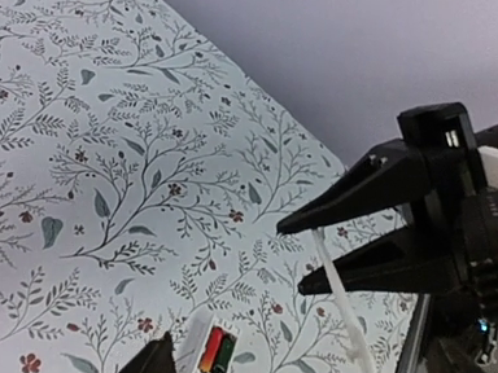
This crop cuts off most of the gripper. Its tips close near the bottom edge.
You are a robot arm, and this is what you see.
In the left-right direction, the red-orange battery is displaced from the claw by 3 inches left.
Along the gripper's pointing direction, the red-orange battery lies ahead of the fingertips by 7 inches.
